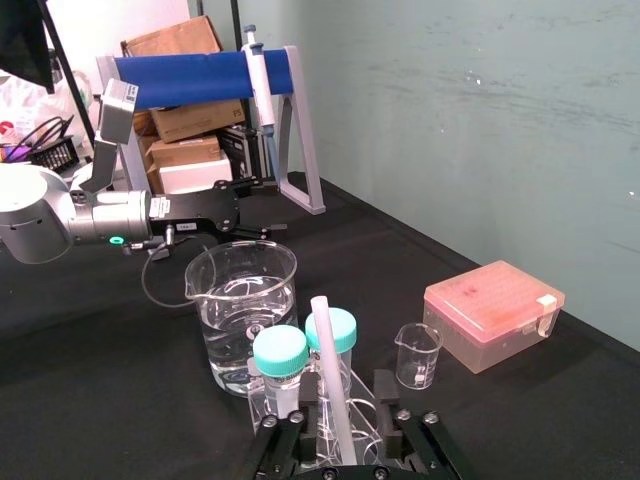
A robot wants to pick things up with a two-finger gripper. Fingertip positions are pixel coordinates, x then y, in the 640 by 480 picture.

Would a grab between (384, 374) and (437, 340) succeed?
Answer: Yes

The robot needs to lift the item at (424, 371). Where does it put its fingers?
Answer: [[383, 354], [450, 366]]

